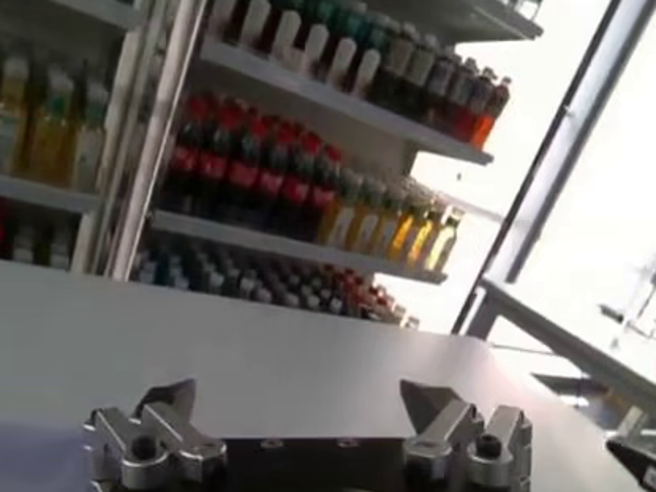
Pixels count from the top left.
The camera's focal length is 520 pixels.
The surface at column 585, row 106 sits 2.44 metres from the camera.
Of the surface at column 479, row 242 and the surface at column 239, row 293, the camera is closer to the surface at column 239, row 293.
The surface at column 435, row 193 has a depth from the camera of 1.57 metres.
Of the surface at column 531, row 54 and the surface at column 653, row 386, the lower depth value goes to the surface at column 653, row 386.
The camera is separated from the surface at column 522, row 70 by 2.21 metres.
